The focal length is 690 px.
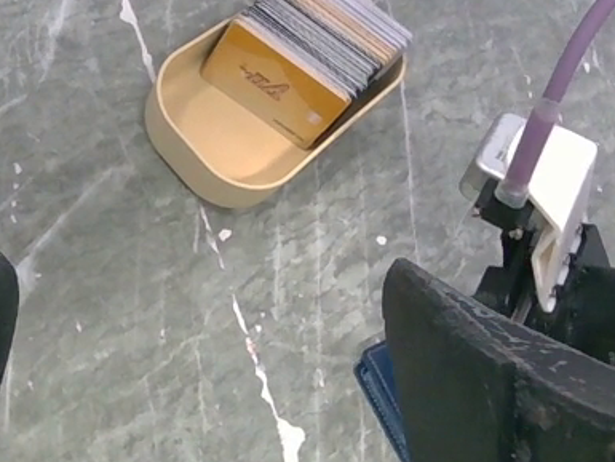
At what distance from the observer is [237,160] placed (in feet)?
1.446

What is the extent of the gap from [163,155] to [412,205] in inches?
7.25

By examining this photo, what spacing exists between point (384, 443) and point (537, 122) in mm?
223

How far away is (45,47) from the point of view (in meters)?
0.409

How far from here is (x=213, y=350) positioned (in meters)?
0.399

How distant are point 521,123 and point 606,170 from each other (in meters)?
0.326

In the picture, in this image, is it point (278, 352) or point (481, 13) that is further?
point (481, 13)

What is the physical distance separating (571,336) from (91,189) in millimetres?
263

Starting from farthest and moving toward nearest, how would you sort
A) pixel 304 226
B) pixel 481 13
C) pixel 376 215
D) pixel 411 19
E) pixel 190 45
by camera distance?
pixel 481 13
pixel 411 19
pixel 376 215
pixel 304 226
pixel 190 45

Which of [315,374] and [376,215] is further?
[376,215]

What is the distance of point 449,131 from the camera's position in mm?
539

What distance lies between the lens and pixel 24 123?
15.29 inches

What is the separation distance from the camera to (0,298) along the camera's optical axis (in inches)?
5.25

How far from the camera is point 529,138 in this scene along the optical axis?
299mm

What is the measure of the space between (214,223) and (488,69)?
28.8cm

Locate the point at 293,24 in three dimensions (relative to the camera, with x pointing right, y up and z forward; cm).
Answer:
(-1.0, 12.9, 42.7)

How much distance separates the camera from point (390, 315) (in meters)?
0.147

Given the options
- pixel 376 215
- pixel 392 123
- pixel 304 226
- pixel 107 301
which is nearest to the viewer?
pixel 107 301

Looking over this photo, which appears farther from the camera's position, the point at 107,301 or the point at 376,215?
the point at 376,215

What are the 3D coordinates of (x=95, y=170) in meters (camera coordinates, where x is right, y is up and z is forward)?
(-0.127, 0.036, 0.400)

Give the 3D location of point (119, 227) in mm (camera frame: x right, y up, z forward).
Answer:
(-111, 2, 395)

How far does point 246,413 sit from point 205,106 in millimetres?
193

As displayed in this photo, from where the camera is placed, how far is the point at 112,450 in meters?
0.357
